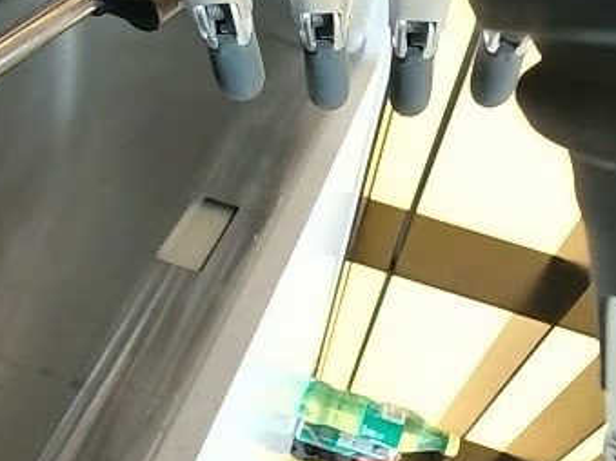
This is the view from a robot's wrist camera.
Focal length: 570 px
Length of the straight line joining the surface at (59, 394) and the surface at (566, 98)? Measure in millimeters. Around 124 millimeters.
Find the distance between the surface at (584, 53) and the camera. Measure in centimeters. Around 5.8 centimeters.
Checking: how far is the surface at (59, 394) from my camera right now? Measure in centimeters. Around 13.5 centimeters.
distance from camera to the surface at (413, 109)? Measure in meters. Around 0.186 meters.
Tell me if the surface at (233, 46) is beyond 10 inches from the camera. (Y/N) N.
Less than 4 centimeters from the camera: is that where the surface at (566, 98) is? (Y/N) N.
